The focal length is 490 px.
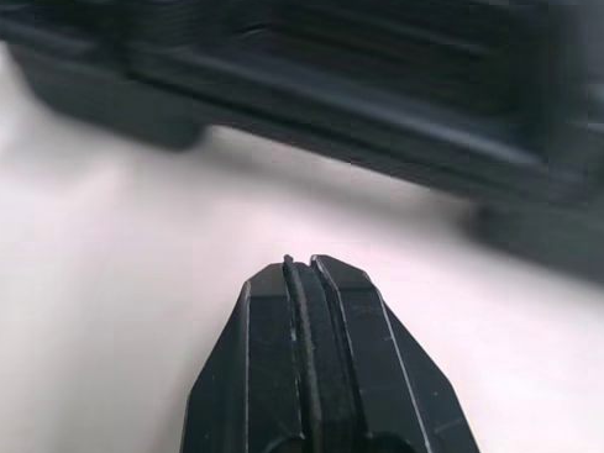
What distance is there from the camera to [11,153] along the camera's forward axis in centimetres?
14.8

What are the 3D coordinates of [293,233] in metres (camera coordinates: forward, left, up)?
(0.136, 0.003, -0.002)

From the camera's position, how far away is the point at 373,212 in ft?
0.47

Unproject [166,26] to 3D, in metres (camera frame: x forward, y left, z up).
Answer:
(0.116, 0.034, 0.049)

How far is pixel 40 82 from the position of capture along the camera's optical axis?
5.70 inches

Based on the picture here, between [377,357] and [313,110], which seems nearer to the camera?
[377,357]

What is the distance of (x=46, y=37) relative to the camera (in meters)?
0.13

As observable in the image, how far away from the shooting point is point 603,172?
0.11m

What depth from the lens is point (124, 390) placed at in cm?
10.7

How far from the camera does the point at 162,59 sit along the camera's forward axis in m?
0.12

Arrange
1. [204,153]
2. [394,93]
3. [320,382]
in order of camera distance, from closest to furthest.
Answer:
[320,382]
[394,93]
[204,153]

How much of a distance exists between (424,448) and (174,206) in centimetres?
10.3

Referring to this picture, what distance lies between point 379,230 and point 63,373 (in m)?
0.09

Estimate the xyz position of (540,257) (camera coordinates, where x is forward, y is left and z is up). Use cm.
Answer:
(13.5, -6.5, -0.8)

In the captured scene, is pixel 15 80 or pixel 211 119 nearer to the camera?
pixel 211 119

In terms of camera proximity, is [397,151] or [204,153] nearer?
[397,151]

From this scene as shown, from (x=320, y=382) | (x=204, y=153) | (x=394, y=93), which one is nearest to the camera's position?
(x=320, y=382)

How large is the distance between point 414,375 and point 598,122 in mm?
72

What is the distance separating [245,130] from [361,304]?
0.07 metres

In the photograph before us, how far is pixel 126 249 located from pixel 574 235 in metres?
0.12

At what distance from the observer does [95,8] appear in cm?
11.7

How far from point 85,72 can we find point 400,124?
87 mm

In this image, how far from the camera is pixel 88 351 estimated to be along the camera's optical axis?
11.3 centimetres
